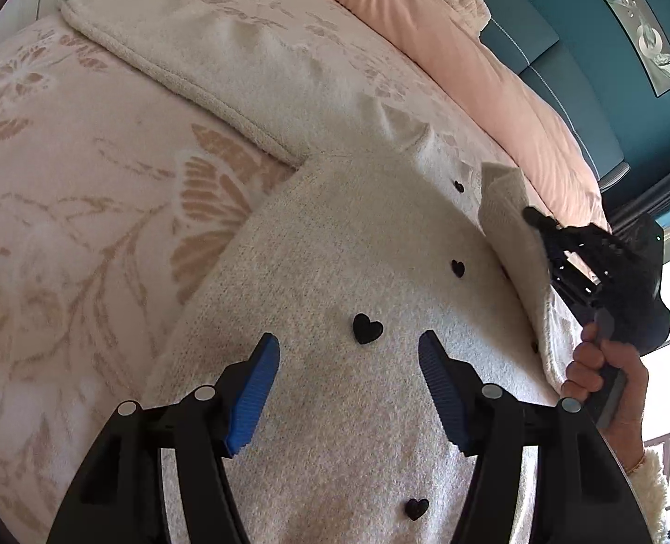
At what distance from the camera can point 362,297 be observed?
18.4 cm

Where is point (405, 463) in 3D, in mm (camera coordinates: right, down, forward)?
(44, 125, 152)

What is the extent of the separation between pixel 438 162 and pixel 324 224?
0.760ft

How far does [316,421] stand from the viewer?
13.6 cm

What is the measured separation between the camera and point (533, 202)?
0.655 m

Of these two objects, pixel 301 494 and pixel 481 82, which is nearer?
pixel 301 494

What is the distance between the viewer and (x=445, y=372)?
87 millimetres

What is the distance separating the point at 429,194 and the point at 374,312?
6.54 inches

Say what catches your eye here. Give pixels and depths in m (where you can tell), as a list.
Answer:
- pink duvet (465,60): 0.503 m
- small cream knit cardigan (348,260): 0.190 m
- teal wall (604,74)

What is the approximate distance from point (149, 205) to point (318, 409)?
0.138 m

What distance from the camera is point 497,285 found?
0.306m

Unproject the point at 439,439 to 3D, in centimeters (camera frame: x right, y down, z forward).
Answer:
(7.5, 12.4, 17.4)

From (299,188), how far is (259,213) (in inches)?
1.53

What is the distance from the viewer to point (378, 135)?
0.277 metres

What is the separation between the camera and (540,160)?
66.9cm

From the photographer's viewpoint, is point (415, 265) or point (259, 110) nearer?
point (259, 110)

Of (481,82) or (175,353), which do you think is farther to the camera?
(481,82)

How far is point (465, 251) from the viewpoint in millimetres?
289
